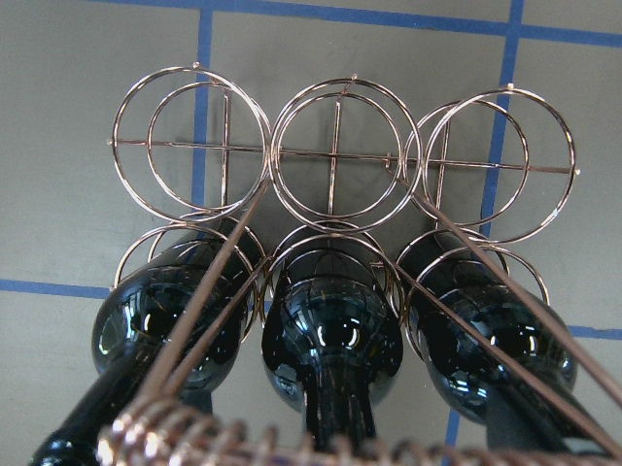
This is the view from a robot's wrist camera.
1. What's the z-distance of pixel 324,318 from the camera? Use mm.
202mm.
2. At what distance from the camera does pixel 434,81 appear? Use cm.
35.4cm.
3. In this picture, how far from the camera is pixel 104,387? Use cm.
15.7cm.
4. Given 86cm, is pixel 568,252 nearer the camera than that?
Yes.
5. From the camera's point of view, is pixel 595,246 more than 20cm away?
Yes.
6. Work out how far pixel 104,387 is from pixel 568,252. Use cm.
36.5cm.
